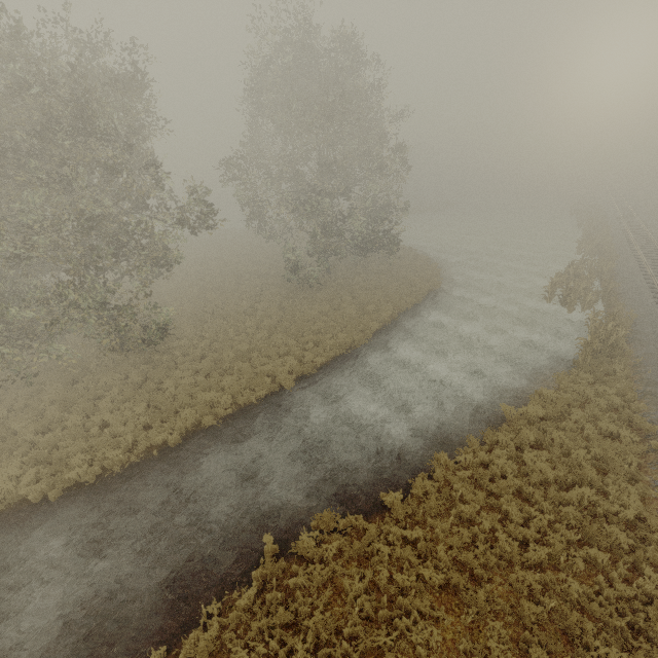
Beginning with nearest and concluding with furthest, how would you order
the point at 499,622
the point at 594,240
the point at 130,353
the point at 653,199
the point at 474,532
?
the point at 499,622
the point at 474,532
the point at 130,353
the point at 594,240
the point at 653,199

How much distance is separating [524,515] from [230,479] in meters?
9.09

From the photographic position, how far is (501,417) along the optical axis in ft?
42.8

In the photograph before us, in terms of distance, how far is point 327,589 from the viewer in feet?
25.2

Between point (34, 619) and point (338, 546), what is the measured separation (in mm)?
7596

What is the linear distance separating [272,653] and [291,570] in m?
1.72

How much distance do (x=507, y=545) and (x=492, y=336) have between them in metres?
13.0

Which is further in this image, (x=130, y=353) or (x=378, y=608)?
(x=130, y=353)

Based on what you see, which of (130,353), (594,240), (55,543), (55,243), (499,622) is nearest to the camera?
(499,622)

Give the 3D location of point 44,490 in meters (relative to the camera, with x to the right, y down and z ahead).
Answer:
(-9.60, 5.47, 11.11)

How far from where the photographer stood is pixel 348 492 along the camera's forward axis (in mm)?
10508

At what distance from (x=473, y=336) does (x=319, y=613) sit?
16.0 meters

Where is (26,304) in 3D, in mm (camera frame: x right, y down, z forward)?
(-11418, -911, 12406)

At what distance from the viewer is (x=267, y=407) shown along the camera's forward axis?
1449cm

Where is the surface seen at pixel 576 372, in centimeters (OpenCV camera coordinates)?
(1125, 199, 1497)

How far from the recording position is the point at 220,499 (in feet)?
34.9

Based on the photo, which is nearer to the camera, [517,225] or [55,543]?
[55,543]

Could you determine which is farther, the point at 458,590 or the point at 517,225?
the point at 517,225

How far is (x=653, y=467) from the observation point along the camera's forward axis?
1027 cm

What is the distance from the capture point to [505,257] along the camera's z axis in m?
33.2

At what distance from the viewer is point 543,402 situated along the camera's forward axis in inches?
515
